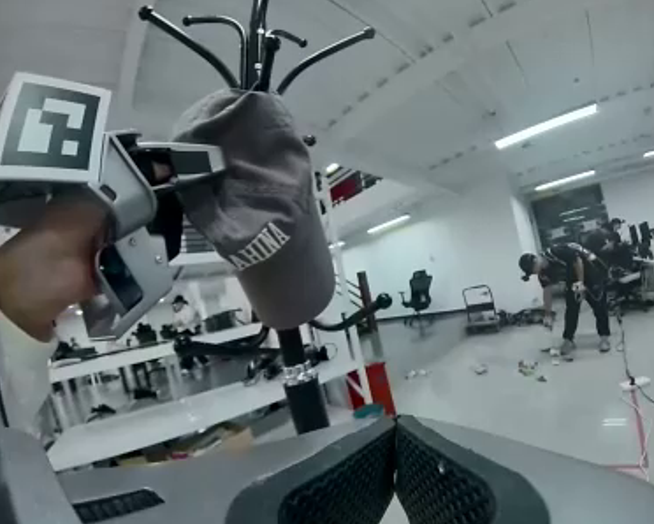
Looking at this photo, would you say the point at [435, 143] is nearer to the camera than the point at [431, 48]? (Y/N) N
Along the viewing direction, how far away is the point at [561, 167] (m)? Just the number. 3.53
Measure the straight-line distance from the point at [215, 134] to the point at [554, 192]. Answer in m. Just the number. 5.65
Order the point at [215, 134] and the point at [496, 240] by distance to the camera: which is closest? point at [215, 134]
